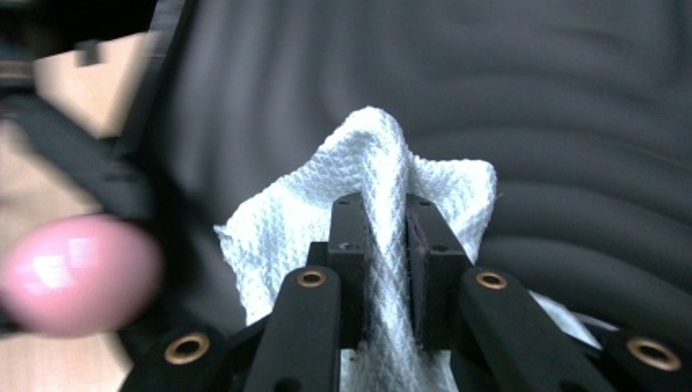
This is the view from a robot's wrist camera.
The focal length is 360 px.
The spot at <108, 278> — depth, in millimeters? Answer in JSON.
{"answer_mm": 86}
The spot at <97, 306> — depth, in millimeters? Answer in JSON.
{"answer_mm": 85}
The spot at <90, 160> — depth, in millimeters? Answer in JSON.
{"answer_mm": 90}
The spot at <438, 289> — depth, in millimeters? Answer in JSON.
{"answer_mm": 71}
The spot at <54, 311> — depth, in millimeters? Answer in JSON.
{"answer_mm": 86}
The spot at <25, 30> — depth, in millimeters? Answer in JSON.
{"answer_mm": 97}
